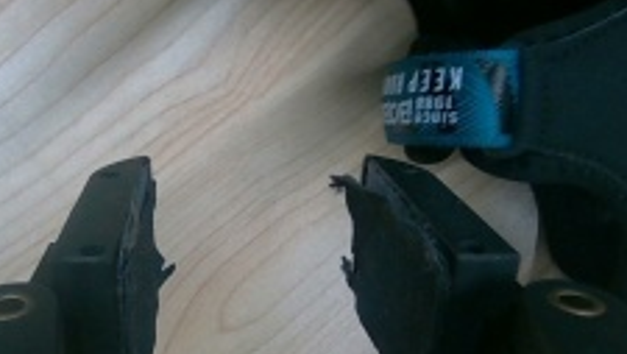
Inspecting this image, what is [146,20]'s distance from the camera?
17.7 cm

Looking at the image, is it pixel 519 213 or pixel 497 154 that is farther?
pixel 519 213

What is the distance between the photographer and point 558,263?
184 mm

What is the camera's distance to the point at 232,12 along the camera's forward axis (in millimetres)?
182

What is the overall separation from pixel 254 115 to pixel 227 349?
6.9cm

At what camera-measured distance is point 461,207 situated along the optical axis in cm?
9.7

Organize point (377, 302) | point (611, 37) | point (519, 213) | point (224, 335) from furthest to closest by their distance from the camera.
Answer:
point (519, 213) > point (224, 335) > point (611, 37) > point (377, 302)

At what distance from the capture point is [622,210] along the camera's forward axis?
14.1cm

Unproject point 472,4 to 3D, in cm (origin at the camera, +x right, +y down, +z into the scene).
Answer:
(4.3, -4.8, 18.1)

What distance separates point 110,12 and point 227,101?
0.143ft

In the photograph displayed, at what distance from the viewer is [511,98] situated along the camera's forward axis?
130 millimetres

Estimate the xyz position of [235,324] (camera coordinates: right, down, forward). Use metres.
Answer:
(-0.023, 0.043, 0.171)

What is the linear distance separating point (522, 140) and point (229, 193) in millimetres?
80

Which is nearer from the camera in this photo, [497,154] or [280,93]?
[497,154]

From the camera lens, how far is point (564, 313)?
77 millimetres

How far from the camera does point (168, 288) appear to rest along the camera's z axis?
0.169 metres

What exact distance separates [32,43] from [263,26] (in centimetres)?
6.8

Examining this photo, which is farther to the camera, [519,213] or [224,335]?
[519,213]

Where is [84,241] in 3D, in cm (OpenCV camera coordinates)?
(-3.2, 0.9, 8.2)

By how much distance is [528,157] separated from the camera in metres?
0.135

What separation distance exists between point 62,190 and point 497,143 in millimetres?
115

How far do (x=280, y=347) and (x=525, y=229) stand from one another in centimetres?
8.0

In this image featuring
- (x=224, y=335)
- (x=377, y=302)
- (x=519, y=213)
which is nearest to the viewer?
(x=377, y=302)
